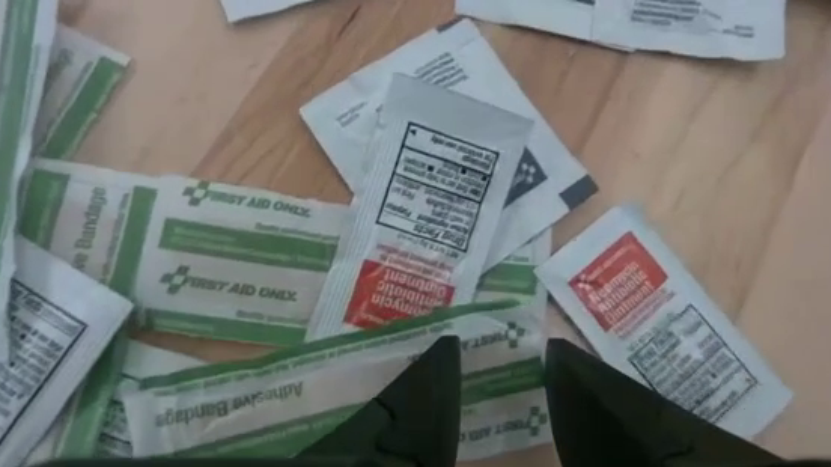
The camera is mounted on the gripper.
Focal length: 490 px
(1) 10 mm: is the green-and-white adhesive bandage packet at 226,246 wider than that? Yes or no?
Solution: Yes
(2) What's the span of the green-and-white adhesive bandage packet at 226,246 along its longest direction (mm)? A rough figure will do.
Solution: 66 mm
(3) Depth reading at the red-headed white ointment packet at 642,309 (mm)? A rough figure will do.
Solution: 117 mm
